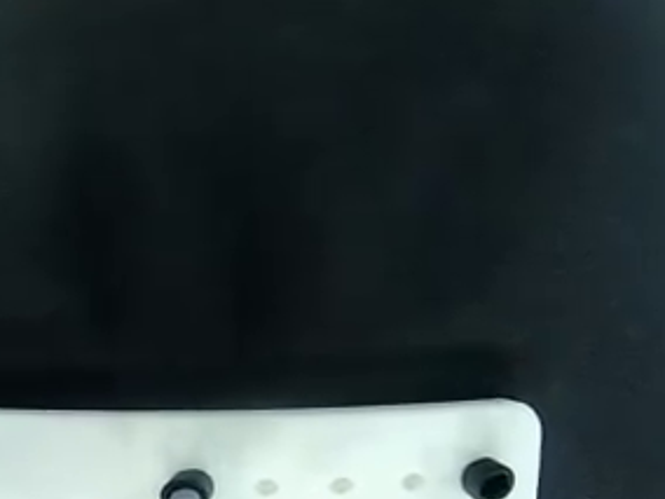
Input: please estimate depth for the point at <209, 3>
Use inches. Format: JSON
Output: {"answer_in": 6.2}
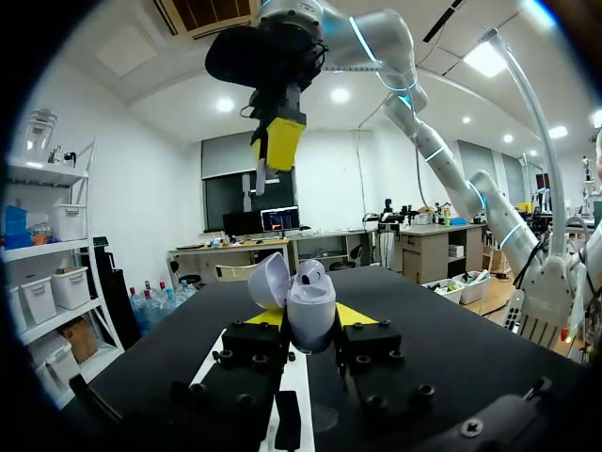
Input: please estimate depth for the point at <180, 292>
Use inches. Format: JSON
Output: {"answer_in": 57.9}
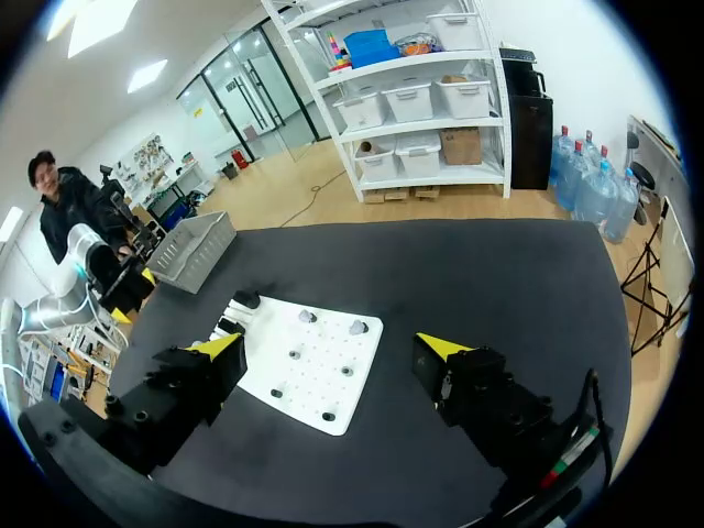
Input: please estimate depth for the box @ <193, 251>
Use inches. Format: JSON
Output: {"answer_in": 19.1}
